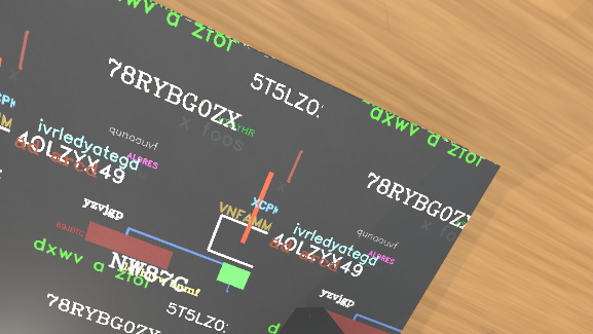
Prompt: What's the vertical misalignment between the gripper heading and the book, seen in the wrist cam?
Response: Up: 0.028 m.

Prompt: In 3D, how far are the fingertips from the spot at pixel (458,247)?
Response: Around 0.048 m.

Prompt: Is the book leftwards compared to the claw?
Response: Yep.

